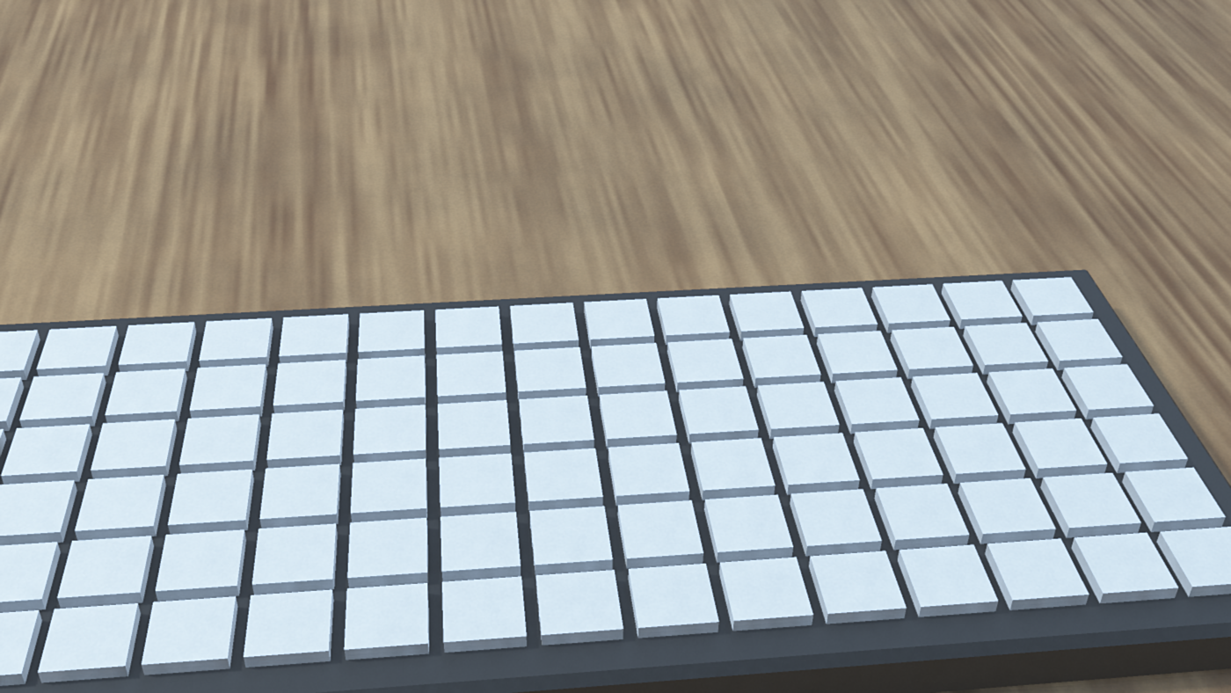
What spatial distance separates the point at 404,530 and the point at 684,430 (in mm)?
71

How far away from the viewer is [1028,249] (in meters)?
0.43

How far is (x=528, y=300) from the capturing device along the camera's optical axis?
37.7 cm

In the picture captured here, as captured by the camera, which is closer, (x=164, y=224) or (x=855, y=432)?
(x=855, y=432)

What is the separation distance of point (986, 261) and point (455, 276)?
15.4 centimetres

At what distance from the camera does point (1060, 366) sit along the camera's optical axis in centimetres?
35.7

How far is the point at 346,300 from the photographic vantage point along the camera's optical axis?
40.0 centimetres

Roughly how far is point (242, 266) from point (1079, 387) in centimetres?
23.0

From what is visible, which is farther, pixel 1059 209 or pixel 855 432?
pixel 1059 209

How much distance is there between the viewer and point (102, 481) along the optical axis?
315 mm

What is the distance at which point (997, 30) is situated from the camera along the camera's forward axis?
54.8cm

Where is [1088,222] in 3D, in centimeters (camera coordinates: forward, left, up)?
(43.9, -14.4, 3.7)

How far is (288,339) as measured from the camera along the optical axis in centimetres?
35.7

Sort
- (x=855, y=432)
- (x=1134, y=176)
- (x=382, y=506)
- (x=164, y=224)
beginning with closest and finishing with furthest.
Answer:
(x=382, y=506) < (x=855, y=432) < (x=164, y=224) < (x=1134, y=176)

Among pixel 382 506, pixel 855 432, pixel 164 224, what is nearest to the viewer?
pixel 382 506

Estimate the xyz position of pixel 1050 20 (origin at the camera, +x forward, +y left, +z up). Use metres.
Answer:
(0.556, -0.167, 0.125)

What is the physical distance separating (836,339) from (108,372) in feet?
0.58

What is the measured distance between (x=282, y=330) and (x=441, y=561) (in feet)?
0.30

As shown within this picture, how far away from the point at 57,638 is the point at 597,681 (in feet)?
0.34

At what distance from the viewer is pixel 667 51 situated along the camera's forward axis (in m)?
0.53

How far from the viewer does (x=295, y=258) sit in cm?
41.6

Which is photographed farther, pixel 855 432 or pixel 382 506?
pixel 855 432

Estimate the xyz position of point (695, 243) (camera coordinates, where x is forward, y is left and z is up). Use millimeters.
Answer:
(426, -23, 30)
